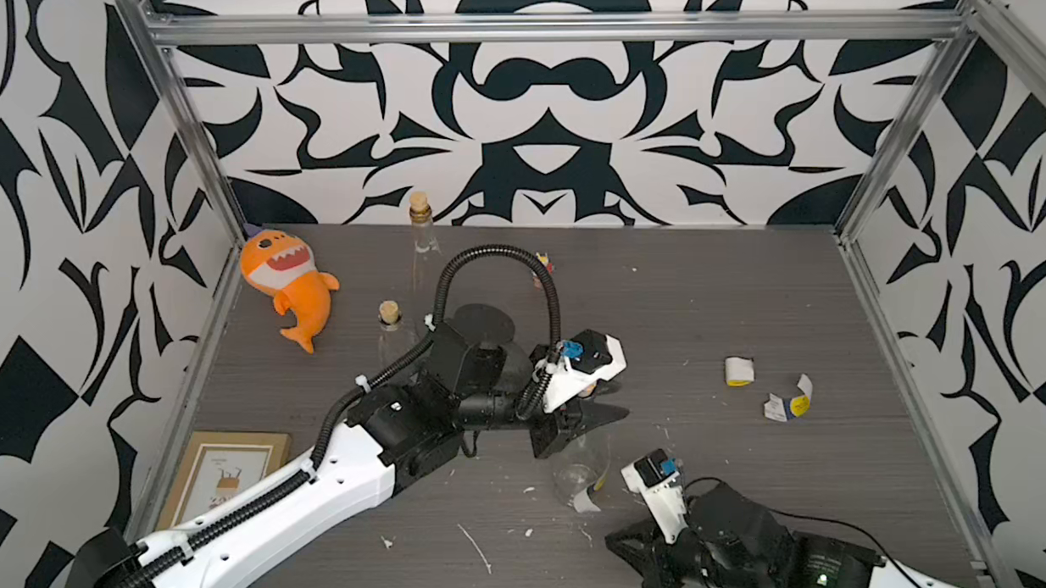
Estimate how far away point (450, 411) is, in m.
0.563
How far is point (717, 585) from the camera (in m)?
0.654
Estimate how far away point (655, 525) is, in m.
0.690
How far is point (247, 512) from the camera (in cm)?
44.9
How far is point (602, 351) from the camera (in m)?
0.573
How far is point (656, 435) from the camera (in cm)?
97.5
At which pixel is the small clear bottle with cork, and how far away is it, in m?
(390, 312), 0.765 m
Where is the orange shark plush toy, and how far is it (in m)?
(297, 288), 1.061 m
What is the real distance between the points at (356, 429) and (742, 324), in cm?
76.6
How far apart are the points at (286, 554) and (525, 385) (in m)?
0.254
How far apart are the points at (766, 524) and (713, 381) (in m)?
0.447
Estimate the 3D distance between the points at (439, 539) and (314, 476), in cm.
42.7
